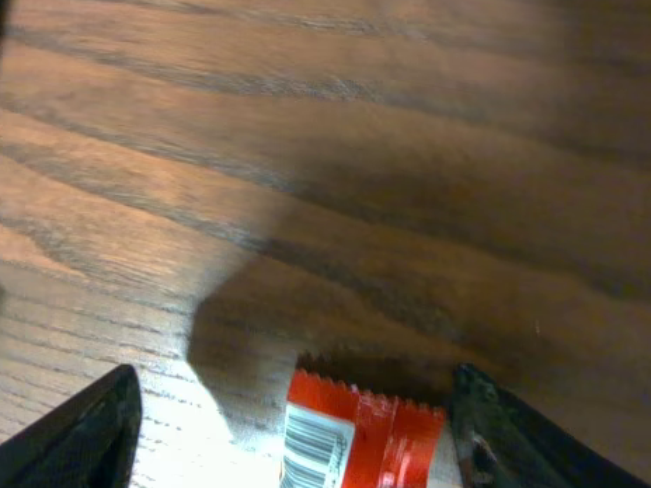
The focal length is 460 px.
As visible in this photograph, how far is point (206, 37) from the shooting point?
0.10m

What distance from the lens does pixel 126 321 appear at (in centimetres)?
11.2

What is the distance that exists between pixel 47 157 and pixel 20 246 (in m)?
0.03

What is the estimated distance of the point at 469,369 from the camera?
93 mm

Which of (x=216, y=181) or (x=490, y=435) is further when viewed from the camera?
(x=216, y=181)

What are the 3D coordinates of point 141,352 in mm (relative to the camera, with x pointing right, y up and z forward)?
(-47, -28, 112)

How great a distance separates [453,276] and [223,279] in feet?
0.17

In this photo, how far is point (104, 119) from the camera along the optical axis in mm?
110

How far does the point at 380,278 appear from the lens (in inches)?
4.02

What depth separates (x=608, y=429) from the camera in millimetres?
97

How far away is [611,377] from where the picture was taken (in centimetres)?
9.6

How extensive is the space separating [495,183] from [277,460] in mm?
80

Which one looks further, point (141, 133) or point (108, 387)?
point (141, 133)

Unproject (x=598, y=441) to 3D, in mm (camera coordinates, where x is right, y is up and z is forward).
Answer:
(56, -40, 97)

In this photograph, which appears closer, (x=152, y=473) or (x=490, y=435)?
(x=490, y=435)

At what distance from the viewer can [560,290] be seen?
97 millimetres

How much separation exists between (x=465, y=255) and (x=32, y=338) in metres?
0.11

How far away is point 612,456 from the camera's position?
0.10 metres

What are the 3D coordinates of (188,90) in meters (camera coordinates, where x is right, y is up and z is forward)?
(-0.033, 0.037, 0.107)

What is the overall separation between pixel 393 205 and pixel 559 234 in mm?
34

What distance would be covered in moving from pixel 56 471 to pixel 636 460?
10.7 cm
